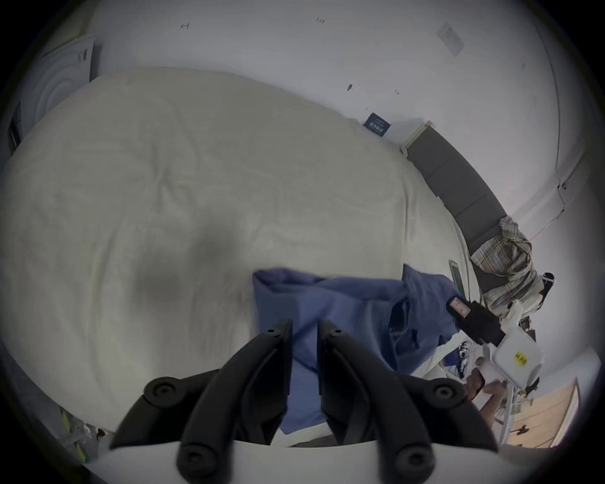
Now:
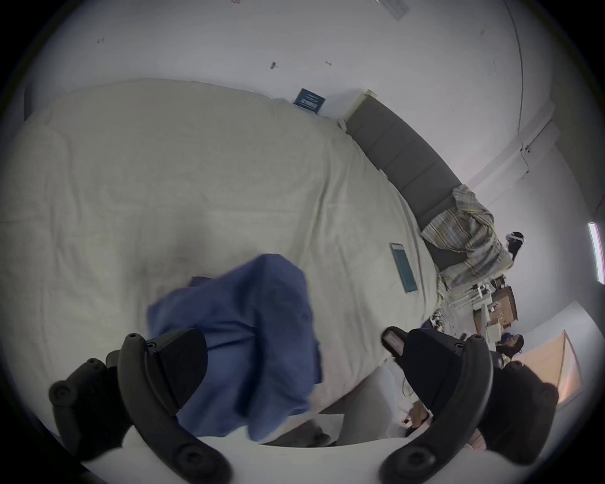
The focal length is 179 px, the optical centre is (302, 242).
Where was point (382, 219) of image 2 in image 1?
[443, 239]
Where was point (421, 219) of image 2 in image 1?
[471, 244]
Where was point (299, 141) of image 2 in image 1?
[379, 159]
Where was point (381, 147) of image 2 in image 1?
[439, 176]
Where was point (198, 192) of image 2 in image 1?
[323, 180]
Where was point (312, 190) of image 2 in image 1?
[398, 202]
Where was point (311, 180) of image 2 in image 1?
[395, 194]
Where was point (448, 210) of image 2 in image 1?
[495, 238]
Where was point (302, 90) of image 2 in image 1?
[372, 114]
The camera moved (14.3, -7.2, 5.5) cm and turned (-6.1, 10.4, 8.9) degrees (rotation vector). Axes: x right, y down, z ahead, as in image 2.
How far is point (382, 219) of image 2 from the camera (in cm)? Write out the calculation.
Match in image 1: (443, 239)
Lens distortion: too large to triangulate
Estimated depth ≈ 57.0 cm
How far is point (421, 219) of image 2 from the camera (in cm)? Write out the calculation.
Match in image 1: (471, 244)
Lens distortion: too large to triangulate
Estimated depth ≈ 67.3 cm
